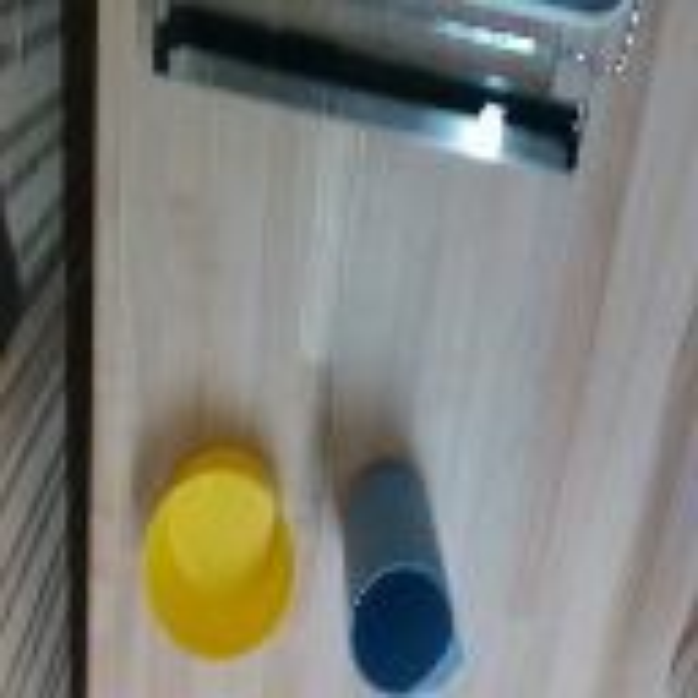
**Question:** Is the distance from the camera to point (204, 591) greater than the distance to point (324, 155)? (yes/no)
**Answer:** Yes.

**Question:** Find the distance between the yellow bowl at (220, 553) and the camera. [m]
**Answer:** Approximately 0.549 meters.

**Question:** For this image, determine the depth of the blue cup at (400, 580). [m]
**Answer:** Approximately 0.538 meters.

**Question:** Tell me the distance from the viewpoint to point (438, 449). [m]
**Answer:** Approximately 0.544 meters.

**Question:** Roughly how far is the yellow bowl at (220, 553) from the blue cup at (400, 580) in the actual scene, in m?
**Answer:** Approximately 0.147 meters.

